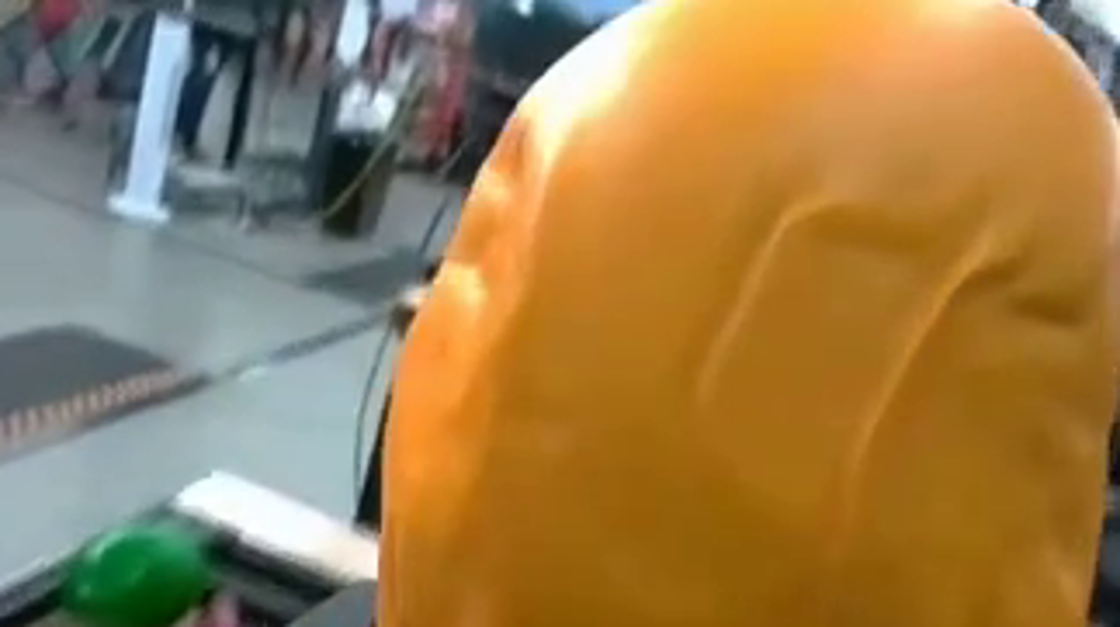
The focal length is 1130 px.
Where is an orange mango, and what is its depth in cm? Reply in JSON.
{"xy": [757, 472], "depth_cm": 7.6}
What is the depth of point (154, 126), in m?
5.303
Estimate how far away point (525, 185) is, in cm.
8.3
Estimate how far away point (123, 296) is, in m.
4.090
